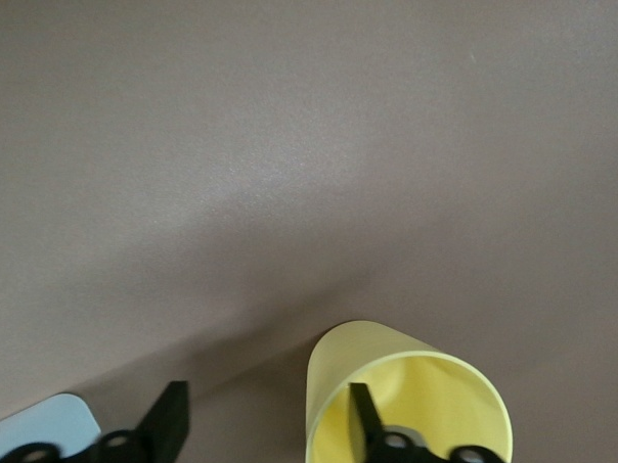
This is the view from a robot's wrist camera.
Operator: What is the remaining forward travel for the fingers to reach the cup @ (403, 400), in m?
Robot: About 0.045 metres.
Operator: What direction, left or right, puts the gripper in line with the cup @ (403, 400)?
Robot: Right.
